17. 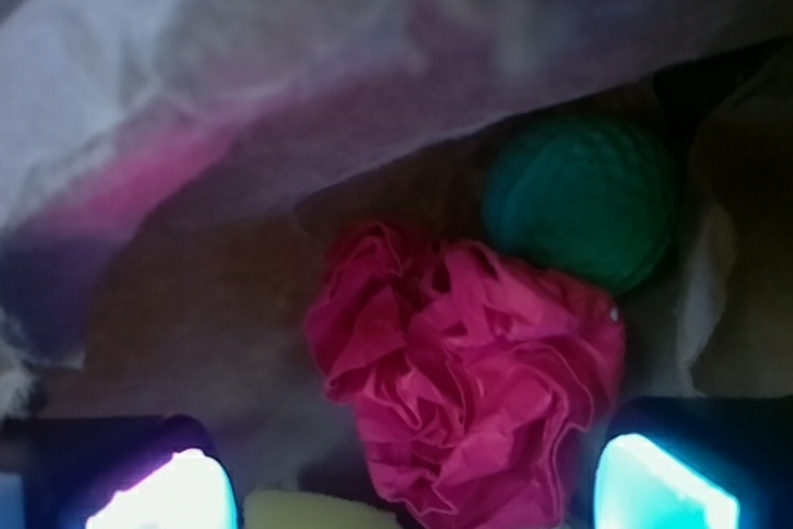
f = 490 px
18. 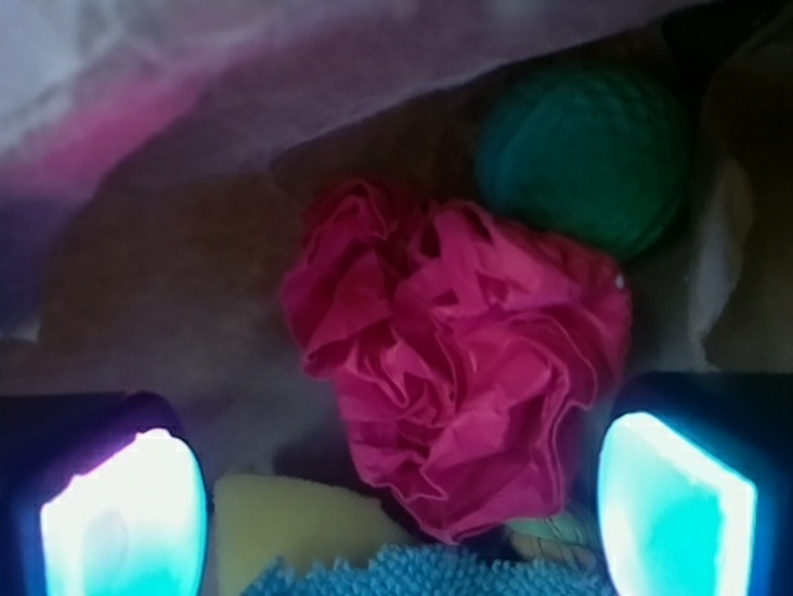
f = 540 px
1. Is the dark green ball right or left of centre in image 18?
right
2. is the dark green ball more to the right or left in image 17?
right
